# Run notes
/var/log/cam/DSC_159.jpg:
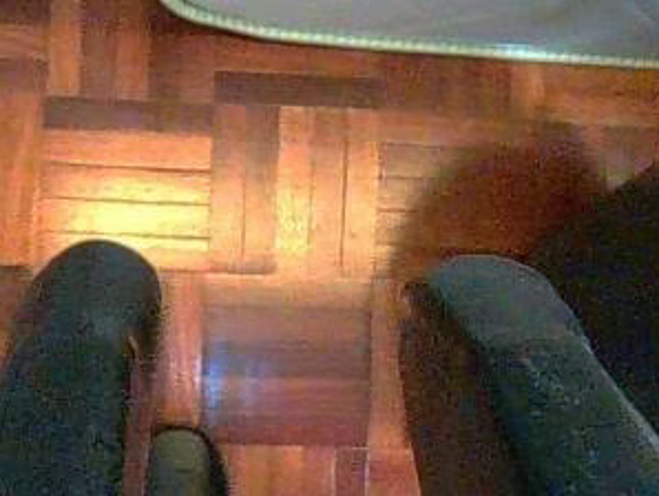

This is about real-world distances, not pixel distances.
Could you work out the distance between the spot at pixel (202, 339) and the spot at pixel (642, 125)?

about 384 mm

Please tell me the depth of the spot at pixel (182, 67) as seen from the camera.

about 684 mm

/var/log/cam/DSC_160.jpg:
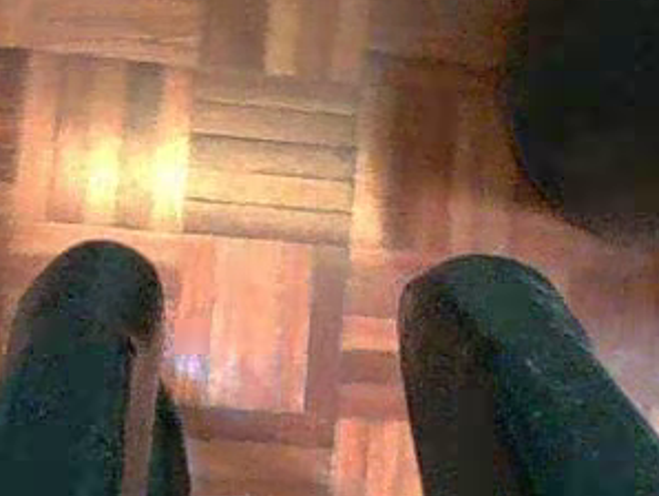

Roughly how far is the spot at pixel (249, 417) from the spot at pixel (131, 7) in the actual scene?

about 320 mm

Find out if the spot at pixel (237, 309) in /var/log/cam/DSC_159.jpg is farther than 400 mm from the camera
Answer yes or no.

yes

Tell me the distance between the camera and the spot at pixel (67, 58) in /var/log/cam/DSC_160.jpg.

about 661 mm

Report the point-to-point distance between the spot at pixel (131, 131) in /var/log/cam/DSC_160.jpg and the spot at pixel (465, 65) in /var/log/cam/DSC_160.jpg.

about 265 mm

